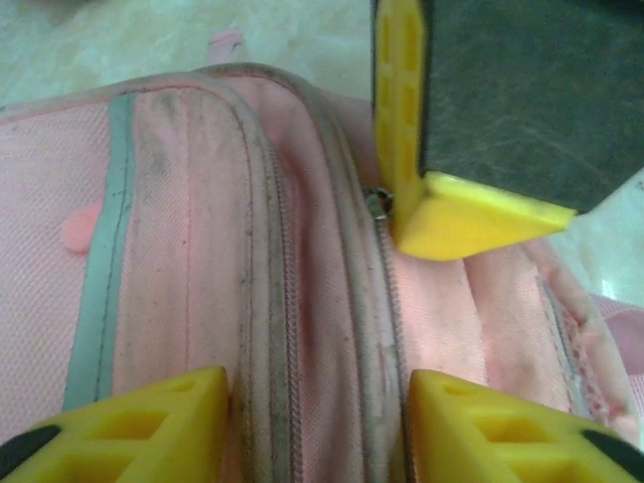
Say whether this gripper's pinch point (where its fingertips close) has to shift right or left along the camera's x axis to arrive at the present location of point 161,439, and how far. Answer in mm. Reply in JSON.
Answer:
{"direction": "left", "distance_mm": 25}

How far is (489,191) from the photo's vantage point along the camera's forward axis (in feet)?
0.238

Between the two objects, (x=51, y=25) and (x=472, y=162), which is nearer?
(x=472, y=162)

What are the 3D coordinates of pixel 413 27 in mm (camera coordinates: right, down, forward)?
(17, -38, 68)

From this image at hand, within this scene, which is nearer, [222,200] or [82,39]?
[222,200]

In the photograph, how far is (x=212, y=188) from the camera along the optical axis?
4.62 inches

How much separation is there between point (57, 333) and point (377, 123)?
10.7 cm

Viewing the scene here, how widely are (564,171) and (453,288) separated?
0.047m

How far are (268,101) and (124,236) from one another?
0.065 meters

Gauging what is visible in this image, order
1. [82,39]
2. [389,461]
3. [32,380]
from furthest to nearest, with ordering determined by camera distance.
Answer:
[82,39], [32,380], [389,461]

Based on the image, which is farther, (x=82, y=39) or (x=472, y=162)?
(x=82, y=39)

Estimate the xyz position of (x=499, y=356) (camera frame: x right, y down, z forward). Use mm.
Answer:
(50, 30, 106)

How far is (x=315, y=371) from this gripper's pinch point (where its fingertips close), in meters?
0.004

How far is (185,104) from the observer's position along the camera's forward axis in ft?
0.428

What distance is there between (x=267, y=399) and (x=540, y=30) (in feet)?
0.284

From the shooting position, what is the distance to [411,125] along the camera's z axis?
7.9cm

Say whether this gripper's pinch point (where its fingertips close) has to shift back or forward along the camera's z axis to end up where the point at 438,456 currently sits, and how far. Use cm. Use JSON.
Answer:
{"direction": "back", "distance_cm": 2.0}

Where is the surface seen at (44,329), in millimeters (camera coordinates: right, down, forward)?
(-77, 24, 111)

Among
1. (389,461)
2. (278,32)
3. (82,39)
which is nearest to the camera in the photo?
(389,461)

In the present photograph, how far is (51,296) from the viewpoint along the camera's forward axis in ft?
0.378

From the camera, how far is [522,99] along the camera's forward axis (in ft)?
0.209

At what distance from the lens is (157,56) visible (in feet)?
1.113

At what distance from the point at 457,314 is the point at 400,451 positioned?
0.128ft

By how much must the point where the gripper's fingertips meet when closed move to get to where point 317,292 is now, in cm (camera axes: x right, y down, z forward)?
(0.0, -2.2, 0.6)

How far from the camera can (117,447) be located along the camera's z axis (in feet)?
0.195

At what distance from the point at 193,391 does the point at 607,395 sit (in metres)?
0.106

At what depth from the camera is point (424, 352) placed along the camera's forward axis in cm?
9.8
